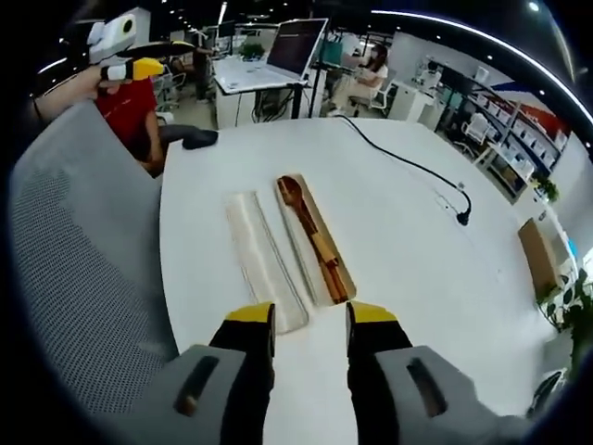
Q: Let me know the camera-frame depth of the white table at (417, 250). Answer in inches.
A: Around 12.0 inches.
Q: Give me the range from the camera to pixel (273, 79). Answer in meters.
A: Around 0.543 meters.
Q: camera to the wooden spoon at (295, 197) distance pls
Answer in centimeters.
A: Around 32.5 centimeters.
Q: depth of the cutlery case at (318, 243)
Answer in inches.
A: Around 10.6 inches.
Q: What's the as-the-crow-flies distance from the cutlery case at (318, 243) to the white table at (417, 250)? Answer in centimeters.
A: Around 18.5 centimeters.
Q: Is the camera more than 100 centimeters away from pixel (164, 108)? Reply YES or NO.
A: YES.
